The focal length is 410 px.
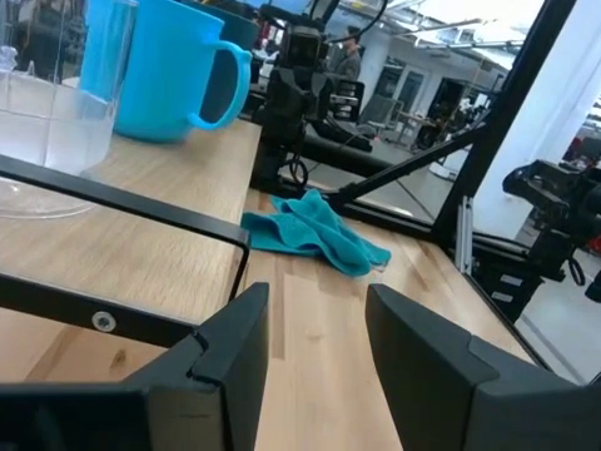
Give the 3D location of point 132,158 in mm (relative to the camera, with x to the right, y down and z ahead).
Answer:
(-107, -42, 252)

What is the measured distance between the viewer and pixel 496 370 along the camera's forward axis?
6.2 cm

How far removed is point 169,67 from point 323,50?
1.037ft

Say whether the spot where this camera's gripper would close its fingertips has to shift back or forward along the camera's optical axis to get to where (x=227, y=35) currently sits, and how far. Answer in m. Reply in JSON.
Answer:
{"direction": "forward", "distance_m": 0.280}

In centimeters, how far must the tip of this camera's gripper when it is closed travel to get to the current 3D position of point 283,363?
23.4

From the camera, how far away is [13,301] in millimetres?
125

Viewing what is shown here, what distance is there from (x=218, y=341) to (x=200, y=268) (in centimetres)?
9.1

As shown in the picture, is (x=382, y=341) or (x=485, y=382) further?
(x=382, y=341)

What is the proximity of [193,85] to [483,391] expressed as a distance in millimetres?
282

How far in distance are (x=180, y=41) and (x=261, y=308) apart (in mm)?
239

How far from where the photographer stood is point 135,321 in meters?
0.130

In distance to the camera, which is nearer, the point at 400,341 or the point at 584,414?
the point at 584,414

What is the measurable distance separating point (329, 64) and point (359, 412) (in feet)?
1.441

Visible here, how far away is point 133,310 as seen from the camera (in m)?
0.128

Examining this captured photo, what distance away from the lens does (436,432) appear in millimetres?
69

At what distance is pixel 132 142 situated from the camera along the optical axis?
28.1 cm

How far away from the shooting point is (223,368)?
0.061 meters

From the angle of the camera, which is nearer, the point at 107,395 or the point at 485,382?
the point at 107,395

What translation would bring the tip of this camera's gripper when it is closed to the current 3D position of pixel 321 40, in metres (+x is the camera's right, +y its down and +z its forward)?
(0.021, -0.261, 0.421)

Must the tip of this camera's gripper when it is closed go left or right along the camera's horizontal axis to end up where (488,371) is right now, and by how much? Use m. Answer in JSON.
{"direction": "right", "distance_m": 0.023}

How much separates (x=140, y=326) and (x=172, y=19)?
0.213 metres

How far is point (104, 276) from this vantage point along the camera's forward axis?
135 millimetres

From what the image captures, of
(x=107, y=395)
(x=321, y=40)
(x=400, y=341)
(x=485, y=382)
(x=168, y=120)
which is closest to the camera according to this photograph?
(x=107, y=395)

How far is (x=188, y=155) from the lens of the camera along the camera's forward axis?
29.6 centimetres

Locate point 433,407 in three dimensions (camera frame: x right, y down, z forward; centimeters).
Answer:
(2.3, 3.1, 7.0)

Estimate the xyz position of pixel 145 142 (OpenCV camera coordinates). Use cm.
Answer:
(-11.3, -6.1, 29.1)

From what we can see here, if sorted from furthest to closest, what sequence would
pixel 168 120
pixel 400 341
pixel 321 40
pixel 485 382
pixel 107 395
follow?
1. pixel 321 40
2. pixel 168 120
3. pixel 400 341
4. pixel 485 382
5. pixel 107 395
